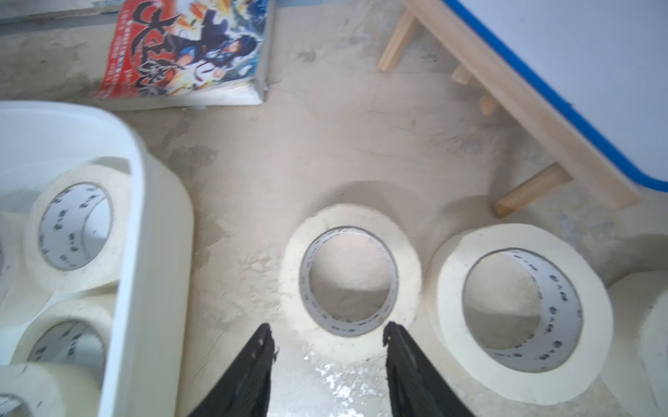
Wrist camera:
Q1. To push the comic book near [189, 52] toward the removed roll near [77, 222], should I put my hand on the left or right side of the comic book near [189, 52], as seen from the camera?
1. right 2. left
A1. 1. right

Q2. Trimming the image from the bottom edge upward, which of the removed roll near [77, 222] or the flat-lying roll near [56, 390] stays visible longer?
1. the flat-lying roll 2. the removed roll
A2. 2. the removed roll

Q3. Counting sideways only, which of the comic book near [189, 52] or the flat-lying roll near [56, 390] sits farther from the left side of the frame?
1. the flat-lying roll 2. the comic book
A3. 2. the comic book

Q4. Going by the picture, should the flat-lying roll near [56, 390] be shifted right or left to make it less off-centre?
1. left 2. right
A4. 2. right

